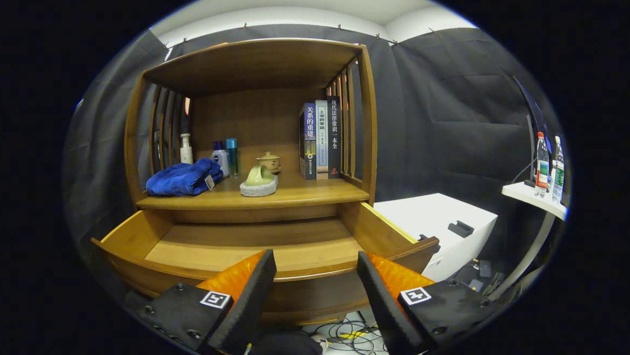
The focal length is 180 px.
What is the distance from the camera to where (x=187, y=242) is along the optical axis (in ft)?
1.03

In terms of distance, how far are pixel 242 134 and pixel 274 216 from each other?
1.283 ft

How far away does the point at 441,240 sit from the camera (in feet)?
1.12

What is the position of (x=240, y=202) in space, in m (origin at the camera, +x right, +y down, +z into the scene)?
(-0.141, 0.052, 0.306)

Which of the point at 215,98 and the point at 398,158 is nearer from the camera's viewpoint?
the point at 215,98

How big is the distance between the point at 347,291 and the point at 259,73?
2.045ft

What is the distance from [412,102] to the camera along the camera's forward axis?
41.06 inches

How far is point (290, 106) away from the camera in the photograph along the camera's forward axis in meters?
0.63

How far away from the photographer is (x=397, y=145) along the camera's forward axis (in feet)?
3.60

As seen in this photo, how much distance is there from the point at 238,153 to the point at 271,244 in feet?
1.43

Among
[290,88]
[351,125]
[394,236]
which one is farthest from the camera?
[290,88]

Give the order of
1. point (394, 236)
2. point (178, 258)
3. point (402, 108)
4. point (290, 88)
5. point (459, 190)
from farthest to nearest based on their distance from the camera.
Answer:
1. point (402, 108)
2. point (459, 190)
3. point (290, 88)
4. point (178, 258)
5. point (394, 236)

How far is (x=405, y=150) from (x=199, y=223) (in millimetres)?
1265

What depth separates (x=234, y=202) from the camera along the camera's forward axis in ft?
1.00

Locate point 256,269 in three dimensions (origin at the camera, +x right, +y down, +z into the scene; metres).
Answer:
(-0.041, 0.073, 0.102)

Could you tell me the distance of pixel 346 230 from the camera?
413 mm

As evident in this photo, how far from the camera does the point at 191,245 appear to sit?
30.7 centimetres

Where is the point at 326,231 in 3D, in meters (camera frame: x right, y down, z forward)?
(0.028, 0.153, 0.413)

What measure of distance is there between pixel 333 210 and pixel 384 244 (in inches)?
9.39

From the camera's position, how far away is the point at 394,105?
3.442 ft

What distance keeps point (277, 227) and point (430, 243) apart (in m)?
0.36

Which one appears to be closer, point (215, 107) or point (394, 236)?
point (394, 236)

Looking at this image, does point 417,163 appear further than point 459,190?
Yes
